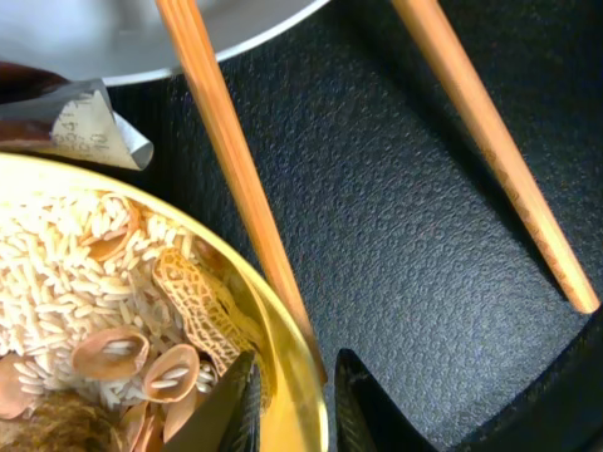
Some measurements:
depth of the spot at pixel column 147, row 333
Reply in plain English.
Roughly 10.4 cm.
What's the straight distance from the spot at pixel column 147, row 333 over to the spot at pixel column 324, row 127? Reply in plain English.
My estimate is 7.3 cm.
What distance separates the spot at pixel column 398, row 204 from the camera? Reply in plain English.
Close to 12.4 cm.
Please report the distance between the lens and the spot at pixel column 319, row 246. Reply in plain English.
I'd estimate 12.4 cm.
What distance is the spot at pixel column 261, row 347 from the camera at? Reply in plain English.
About 10.4 cm.
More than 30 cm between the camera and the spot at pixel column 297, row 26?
no
